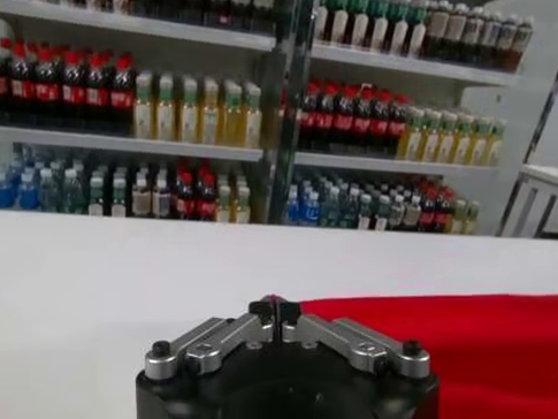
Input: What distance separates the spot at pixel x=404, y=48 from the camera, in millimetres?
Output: Roughly 1379 millimetres.
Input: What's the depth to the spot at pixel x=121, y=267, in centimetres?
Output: Roughly 38.8 centimetres.
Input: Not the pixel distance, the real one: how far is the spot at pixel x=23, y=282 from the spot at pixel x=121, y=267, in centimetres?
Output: Roughly 9.0 centimetres.
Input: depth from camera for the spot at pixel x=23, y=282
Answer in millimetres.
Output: Roughly 339 millimetres.
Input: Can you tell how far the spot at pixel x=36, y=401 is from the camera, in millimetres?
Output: Roughly 235 millimetres.
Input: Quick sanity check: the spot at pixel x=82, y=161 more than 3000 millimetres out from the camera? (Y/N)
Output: N.
